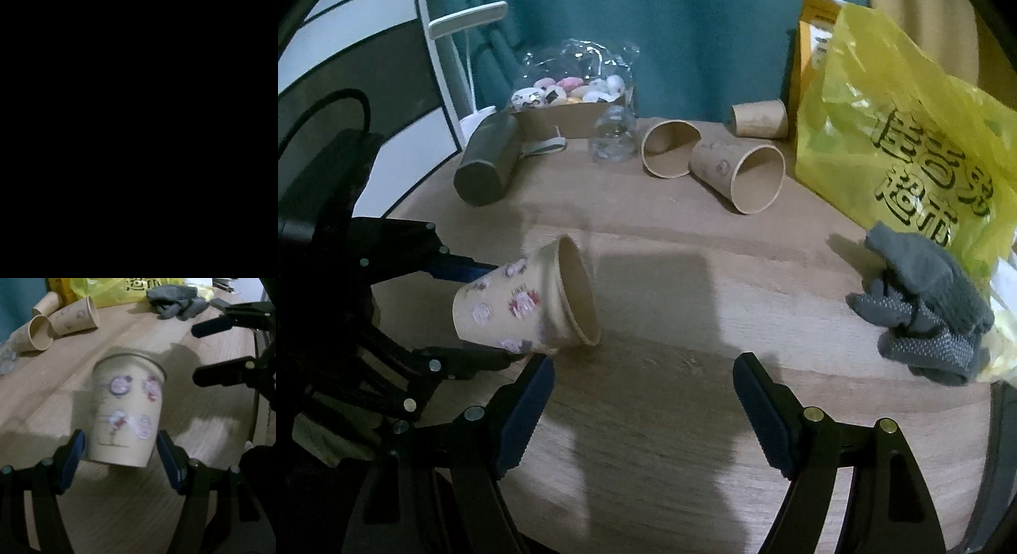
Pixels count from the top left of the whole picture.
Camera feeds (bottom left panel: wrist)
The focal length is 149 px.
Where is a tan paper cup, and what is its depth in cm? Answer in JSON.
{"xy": [126, 409], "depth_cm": 9.9}
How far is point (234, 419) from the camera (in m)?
0.139
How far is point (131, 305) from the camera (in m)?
0.319
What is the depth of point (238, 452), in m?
0.117
